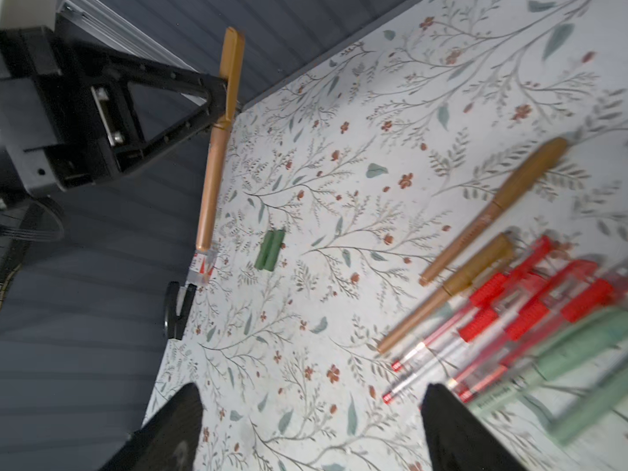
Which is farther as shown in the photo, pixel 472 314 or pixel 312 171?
pixel 312 171

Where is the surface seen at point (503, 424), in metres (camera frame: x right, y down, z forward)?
(0.124, 0.115, 0.191)

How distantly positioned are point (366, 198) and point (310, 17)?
342mm

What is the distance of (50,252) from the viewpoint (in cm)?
52.4

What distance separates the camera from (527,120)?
9.31 inches

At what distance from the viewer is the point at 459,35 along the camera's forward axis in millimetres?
309

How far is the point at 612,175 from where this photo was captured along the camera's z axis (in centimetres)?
18.9

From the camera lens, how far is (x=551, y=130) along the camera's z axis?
0.222 m

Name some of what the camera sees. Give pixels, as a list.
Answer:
- golden-brown pen (211, 190)

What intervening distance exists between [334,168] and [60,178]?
30.4cm

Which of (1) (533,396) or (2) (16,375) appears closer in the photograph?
(1) (533,396)

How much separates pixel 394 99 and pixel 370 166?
0.081 metres

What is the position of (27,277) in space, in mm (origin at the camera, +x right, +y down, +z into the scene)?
(-491, 67, 504)

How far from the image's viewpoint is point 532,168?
0.214 meters

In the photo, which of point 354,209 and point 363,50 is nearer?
point 354,209

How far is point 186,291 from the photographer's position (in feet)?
1.909

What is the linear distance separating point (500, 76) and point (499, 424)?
0.868 ft

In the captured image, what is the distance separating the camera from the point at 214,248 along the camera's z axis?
582mm
